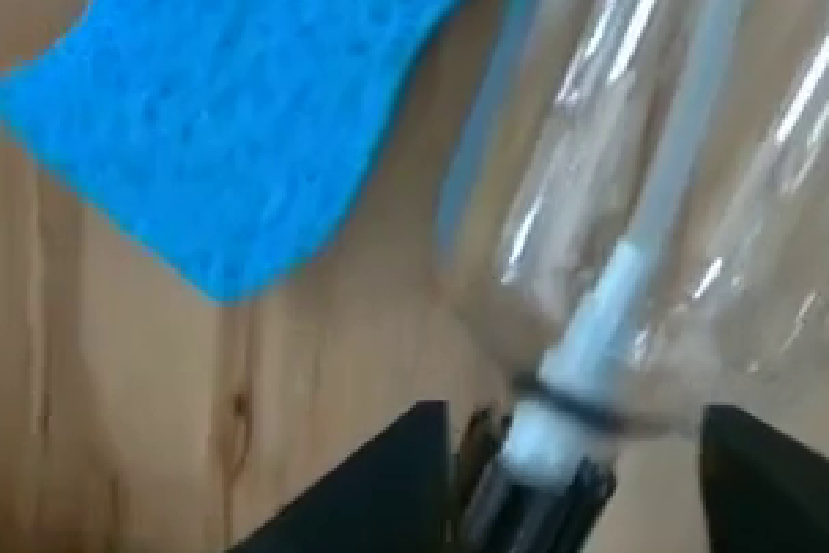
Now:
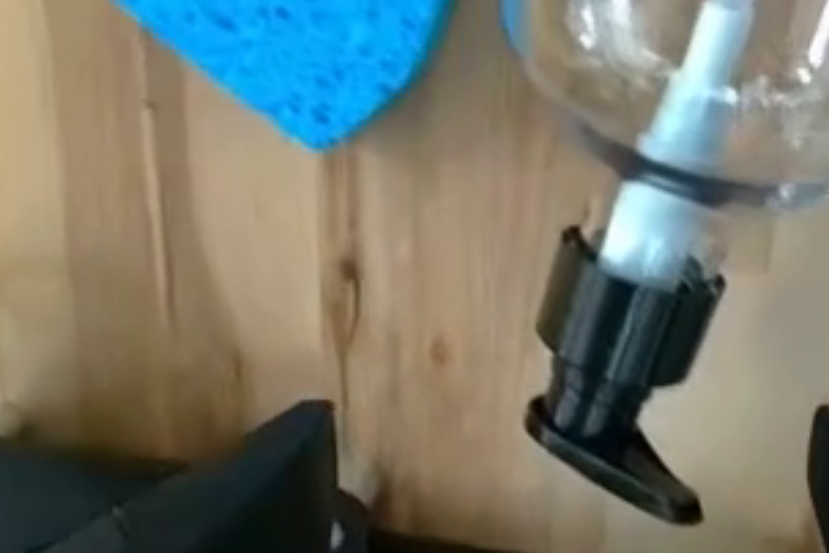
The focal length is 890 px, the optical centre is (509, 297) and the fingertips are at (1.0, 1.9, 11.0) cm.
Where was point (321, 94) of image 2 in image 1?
[233, 252]
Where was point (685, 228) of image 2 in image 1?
[583, 443]
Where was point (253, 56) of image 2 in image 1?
[164, 210]
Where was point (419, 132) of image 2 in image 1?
[327, 285]
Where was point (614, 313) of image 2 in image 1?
[511, 511]
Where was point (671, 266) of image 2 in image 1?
[566, 472]
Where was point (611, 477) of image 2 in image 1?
out of view
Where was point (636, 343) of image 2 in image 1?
[530, 540]
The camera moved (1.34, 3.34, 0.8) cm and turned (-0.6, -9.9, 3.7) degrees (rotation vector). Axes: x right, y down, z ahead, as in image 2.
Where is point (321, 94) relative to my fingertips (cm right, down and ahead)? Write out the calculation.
Same point in image 1: (233, 252)
Lens distortion: small
Without the rotation = (233, 252) rotated by (0.6, 9.9, -3.7) degrees = (392, 257)
Disparity in y = 257 − 94 = 163 px
Pixels from centre = 257 − 297 = -40 px
Depth = (focal length × move down − pixels from centre × move ahead) ÷ disparity = (890 × 3.34 − (-40) × 0.8) ÷ 163 = (2972.6 − (-32)) ÷ 163 = 3004.6 ÷ 163 = 18.4 cm
Right of the camera = (x − centre x) × depth ÷ focal length = (321 − 509) × 18.4 ÷ 890 = -3.9 cm
Down from the camera = (y − centre y) × depth ÷ focal length = (94 − 297) × 18.4 ÷ 890 = -4.2 cm
From the fingertips = (right, down, depth) − fingertips = (-3.9, -4.2, 18.4) − (1.0, 1.9, 11.0) = (-4.9, -6.1, 7.4) cm
Between the fingers? no
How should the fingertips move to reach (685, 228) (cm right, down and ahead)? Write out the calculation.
Same point in image 1: (583, 443)
Lens distortion: small
Without the rotation = (583, 443) rotated by (0.6, 9.9, -3.7) degrees = (751, 427)
Disparity in y = 427 − 228 = 199 px
Pixels from centre = 427 − 297 = 130 px
Depth = (focal length × move down − pixels from centre × move ahead) ÷ disparity = (890 × 3.34 − 130 × 0.8) ÷ 199 = (2972.6 − 104) ÷ 199 = 2868.6 ÷ 199 = 14.4 cm
Right of the camera = (x − centre x) × depth ÷ focal length = (685 − 509) × 14.4 ÷ 890 = 2.8 cm
Down from the camera = (y − centre y) × depth ÷ focal length = (228 − 297) × 14.4 ÷ 890 = -1.1 cm
From the fingertips = (right, down, depth) − fingertips = (2.8, -1.1, 14.4) − (1.0, 1.9, 11.0) = (1.8, -3.0, 3.4) cm
Between the fingers? no
